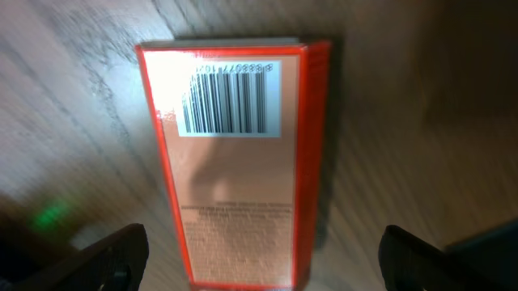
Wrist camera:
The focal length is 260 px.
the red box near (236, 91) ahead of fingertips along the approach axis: 2 centimetres
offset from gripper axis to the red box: Left: 1 centimetre / up: 5 centimetres
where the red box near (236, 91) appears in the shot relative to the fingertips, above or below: Above
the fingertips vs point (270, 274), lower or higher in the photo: Higher
